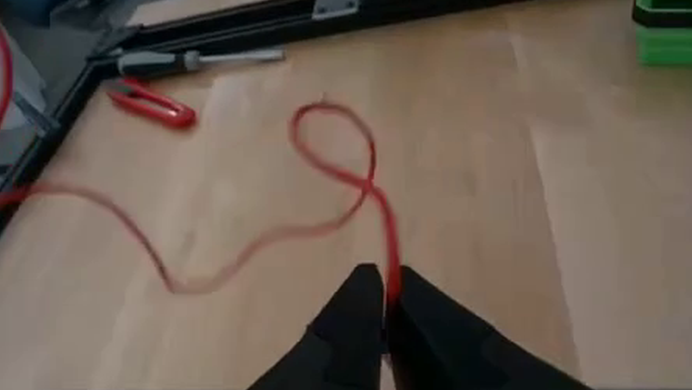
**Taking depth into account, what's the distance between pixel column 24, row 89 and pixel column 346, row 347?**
265 centimeters

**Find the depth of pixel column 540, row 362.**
7 centimeters

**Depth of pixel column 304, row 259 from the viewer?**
35 centimeters

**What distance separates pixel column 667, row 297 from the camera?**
27 centimeters

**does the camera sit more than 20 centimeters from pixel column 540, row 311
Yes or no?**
yes

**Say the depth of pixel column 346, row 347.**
7 centimeters

